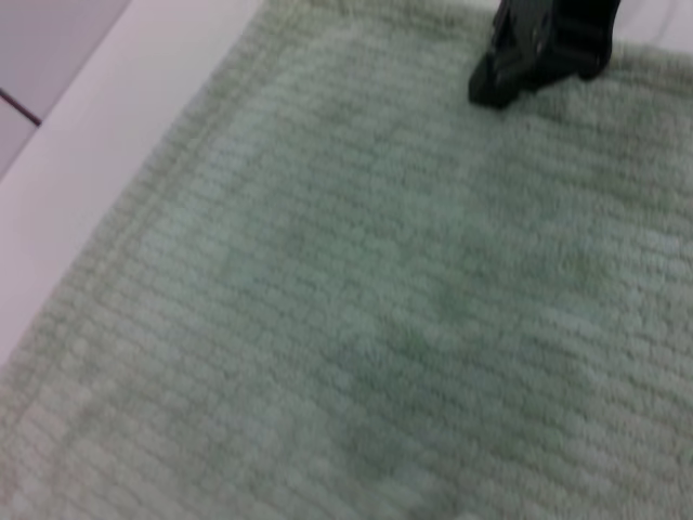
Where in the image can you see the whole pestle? Not visible
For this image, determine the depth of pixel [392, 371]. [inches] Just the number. 10.6
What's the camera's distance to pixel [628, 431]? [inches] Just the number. 9.4
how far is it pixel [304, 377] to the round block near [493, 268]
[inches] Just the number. Can't see any round block
